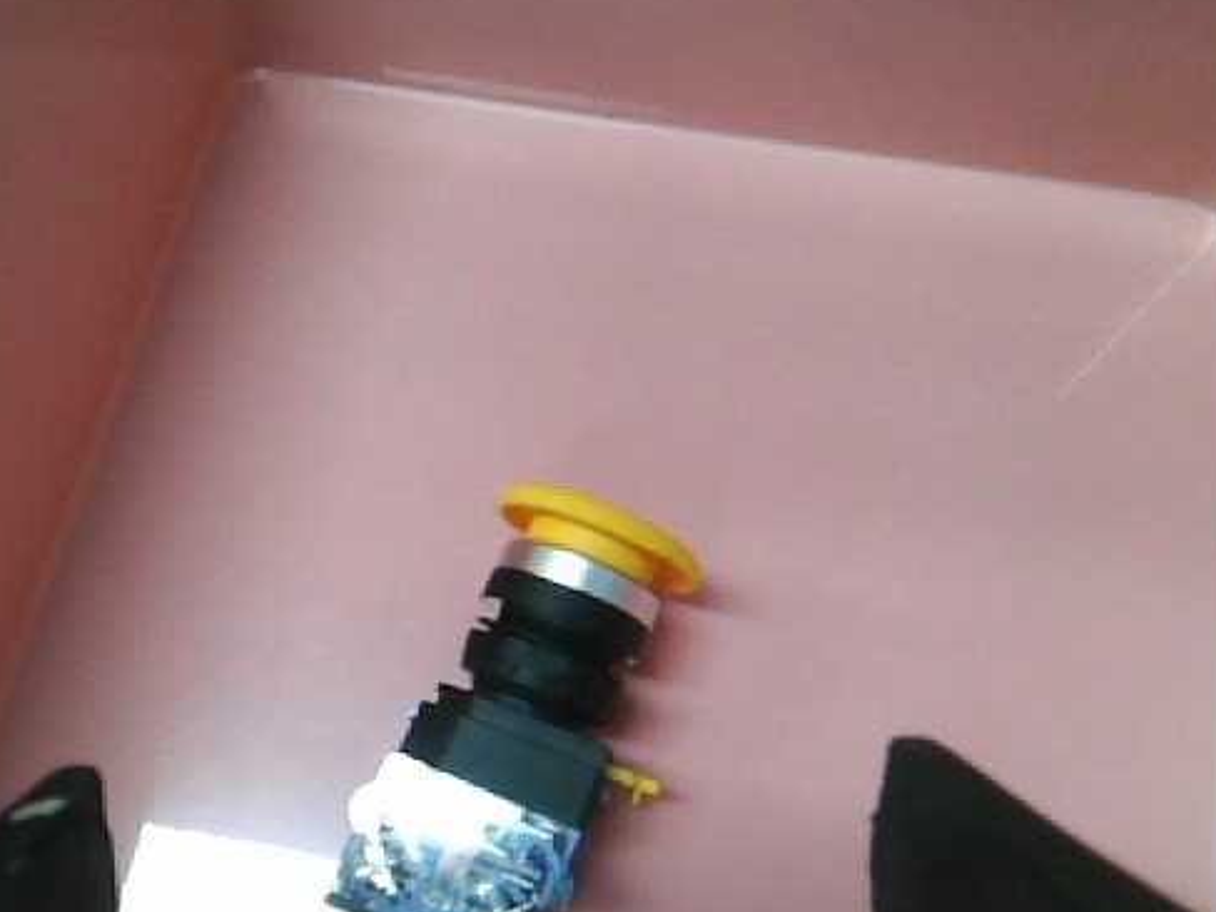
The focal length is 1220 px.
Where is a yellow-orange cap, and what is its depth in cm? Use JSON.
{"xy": [569, 517], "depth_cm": 20.8}
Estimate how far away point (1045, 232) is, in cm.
26.0
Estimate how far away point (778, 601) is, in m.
0.23
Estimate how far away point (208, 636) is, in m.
0.24
